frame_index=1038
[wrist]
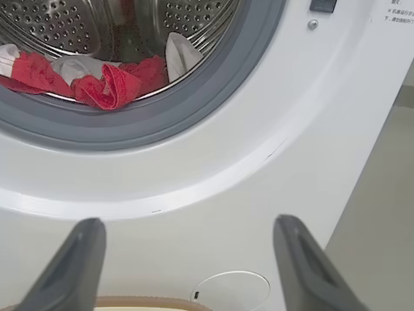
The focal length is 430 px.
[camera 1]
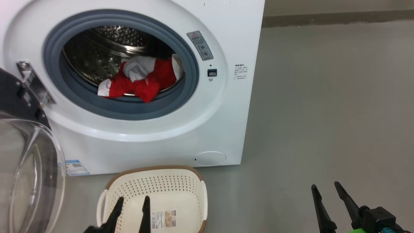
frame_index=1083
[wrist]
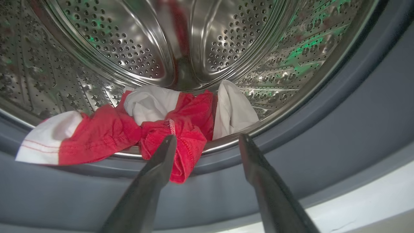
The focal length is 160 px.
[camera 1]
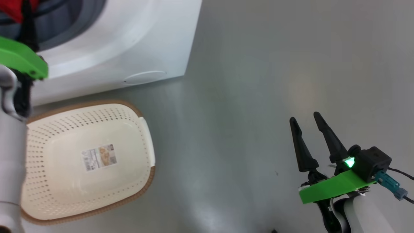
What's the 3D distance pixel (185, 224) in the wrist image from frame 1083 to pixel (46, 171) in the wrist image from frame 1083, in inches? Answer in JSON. {"answer_in": 5.2}
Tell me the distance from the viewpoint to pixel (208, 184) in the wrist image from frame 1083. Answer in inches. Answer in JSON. {"answer_in": 5.9}
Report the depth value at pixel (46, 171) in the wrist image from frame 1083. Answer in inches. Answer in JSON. {"answer_in": 5.2}
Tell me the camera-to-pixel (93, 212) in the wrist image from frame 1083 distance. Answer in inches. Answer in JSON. {"answer_in": 5.0}
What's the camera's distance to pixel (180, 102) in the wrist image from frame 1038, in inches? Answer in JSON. {"answer_in": 16.7}
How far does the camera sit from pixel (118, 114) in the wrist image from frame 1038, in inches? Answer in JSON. {"answer_in": 17.6}
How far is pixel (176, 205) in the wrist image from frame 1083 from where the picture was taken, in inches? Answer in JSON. {"answer_in": 5.6}
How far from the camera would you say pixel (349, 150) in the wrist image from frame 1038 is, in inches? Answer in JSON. {"answer_in": 18.0}
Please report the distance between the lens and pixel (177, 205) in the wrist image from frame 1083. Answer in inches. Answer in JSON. {"answer_in": 5.6}
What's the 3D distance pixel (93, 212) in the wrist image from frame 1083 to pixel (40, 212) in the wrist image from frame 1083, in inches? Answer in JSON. {"answer_in": 1.5}
